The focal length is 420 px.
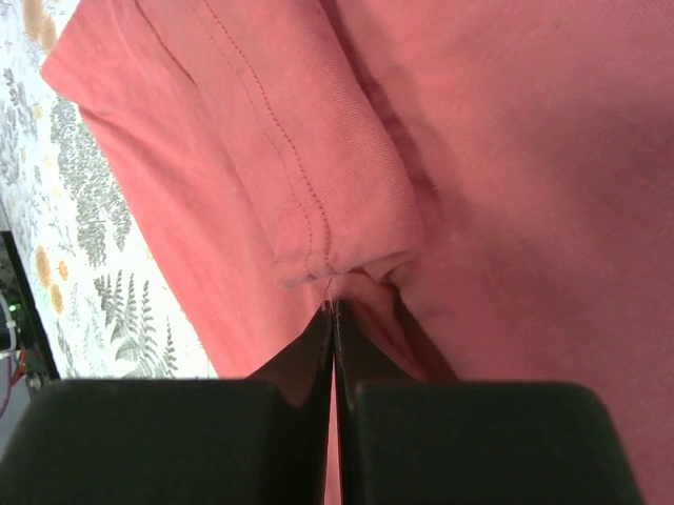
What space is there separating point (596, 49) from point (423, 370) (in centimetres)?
9.6

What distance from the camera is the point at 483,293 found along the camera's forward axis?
4.63 inches

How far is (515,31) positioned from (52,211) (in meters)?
0.39

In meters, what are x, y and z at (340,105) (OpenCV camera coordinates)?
(0.001, -0.045, 0.121)

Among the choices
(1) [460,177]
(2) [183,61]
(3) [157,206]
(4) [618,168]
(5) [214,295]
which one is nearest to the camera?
(4) [618,168]

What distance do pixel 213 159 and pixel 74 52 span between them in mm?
129

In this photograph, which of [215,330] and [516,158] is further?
[215,330]

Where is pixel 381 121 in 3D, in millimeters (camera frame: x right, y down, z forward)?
(14, -44, 135)

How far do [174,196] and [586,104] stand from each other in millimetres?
178

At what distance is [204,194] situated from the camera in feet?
0.64

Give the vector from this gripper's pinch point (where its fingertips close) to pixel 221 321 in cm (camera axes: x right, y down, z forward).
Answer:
(-5.4, 1.2, 4.8)

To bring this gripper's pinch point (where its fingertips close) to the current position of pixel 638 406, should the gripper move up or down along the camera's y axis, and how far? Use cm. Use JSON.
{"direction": "down", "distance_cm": 1.7}

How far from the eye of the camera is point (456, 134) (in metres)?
0.12

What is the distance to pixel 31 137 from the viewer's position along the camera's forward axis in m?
0.37

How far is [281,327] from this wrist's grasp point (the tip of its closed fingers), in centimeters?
2.9

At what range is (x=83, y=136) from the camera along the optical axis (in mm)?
299

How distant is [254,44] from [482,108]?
0.08m

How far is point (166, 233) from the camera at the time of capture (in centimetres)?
21.7

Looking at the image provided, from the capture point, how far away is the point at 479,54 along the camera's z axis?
11.3 cm

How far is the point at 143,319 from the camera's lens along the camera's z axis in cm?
27.2

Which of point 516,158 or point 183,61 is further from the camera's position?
point 183,61

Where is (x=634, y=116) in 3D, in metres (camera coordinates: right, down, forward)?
(0.068, -0.032, 0.094)

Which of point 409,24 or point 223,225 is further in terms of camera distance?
point 223,225

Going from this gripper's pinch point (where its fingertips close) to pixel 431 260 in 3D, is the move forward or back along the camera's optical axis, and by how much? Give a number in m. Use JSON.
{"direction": "back", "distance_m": 0.026}

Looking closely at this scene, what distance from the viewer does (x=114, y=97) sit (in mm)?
229

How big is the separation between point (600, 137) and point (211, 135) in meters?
0.15

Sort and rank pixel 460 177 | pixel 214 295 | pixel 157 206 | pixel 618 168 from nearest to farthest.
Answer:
pixel 618 168, pixel 460 177, pixel 214 295, pixel 157 206
